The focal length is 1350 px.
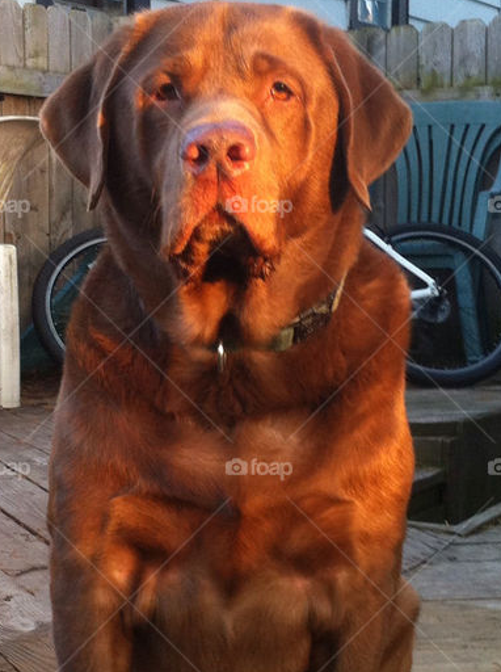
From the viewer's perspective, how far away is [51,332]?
19.8 ft

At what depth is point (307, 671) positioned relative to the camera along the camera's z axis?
5.88ft

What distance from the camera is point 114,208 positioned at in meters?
1.89

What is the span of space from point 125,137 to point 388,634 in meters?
0.77

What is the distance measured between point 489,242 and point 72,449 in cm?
543

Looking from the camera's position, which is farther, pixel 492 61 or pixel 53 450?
pixel 492 61

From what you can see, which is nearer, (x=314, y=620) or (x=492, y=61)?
(x=314, y=620)

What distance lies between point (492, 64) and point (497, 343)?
1433 mm

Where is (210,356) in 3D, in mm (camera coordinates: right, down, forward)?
(-53, 27, 1782)

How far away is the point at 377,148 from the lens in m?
1.90

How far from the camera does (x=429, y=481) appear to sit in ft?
15.4

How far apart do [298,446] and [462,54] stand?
18.3 feet

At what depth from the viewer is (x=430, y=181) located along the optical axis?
7.02m

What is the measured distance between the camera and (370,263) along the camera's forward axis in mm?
1950

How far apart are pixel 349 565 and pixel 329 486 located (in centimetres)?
11

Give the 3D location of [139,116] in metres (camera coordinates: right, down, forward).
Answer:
(-0.15, -0.30, 1.84)

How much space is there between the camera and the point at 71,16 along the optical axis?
6.56m

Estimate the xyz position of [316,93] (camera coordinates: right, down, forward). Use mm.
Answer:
(90, -330, 1863)

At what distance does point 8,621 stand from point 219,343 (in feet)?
5.00

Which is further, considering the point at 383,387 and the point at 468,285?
the point at 468,285

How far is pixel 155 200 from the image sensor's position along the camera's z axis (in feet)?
5.98
